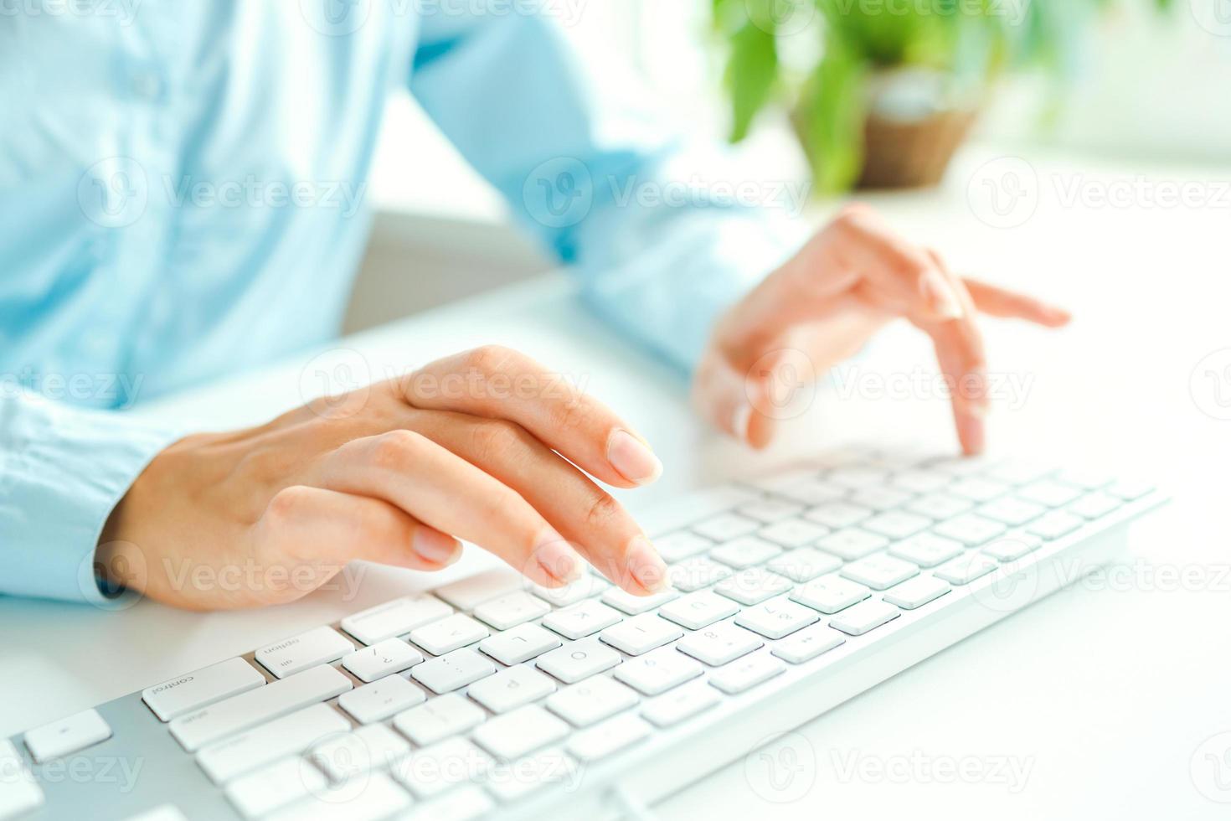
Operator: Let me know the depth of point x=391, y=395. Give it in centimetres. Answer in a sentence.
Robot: The camera is 42.7 centimeters from point x=391, y=395.
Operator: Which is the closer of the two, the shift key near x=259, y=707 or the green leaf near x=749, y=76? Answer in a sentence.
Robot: It looks like the shift key is nearer.
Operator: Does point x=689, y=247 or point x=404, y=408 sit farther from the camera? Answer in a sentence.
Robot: Point x=689, y=247 is the more distant one.
